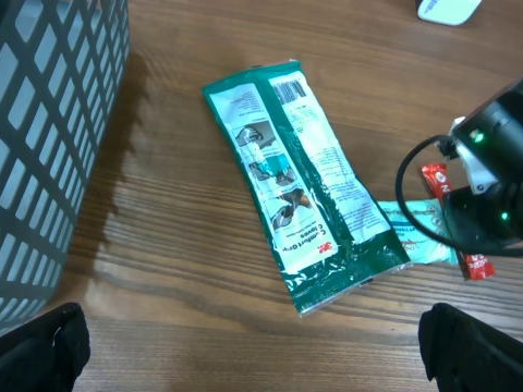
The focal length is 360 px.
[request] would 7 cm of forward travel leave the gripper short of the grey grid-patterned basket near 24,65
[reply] yes
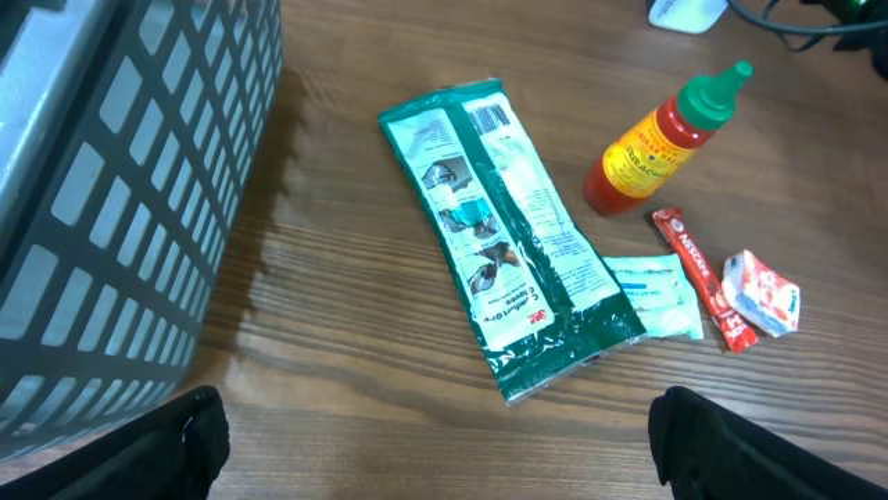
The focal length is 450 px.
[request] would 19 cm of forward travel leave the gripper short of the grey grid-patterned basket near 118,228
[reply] no
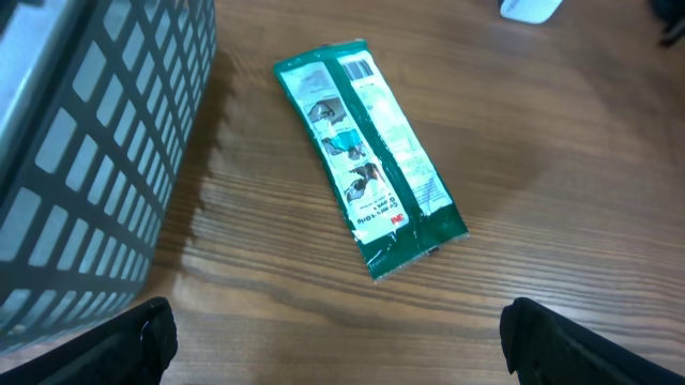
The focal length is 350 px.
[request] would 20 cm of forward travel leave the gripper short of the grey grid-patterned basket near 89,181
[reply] no
